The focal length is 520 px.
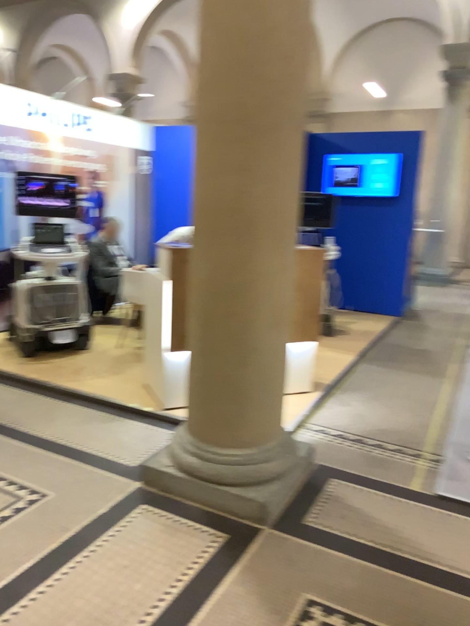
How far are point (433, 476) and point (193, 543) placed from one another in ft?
4.79

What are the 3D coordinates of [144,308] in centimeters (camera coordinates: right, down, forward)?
(-82, 2, 473)

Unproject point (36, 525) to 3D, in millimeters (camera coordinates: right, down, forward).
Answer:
(-882, 983, 2322)

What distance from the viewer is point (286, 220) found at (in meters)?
2.42

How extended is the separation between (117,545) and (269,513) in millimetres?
704

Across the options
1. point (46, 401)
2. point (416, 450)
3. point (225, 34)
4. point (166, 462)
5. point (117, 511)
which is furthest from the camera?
point (46, 401)

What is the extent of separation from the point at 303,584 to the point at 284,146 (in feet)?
6.00

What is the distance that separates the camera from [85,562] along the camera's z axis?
211 cm

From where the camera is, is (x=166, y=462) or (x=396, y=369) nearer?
(x=166, y=462)

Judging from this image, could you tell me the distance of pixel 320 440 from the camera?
10.9 feet

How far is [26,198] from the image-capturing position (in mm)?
4480

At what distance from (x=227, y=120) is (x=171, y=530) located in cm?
185

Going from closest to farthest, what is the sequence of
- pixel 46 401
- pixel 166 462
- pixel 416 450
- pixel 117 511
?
pixel 117 511 < pixel 166 462 < pixel 416 450 < pixel 46 401

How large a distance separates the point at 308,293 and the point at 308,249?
317mm

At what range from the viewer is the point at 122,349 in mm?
4820

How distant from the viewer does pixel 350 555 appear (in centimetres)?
222

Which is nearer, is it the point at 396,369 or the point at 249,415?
the point at 249,415

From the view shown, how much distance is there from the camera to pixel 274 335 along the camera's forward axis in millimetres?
2523

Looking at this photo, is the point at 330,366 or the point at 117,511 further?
the point at 330,366

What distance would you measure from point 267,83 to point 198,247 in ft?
2.59

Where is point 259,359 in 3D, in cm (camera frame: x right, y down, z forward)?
(12, 26, 250)

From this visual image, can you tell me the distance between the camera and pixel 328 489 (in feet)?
9.00

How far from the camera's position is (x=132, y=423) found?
343cm
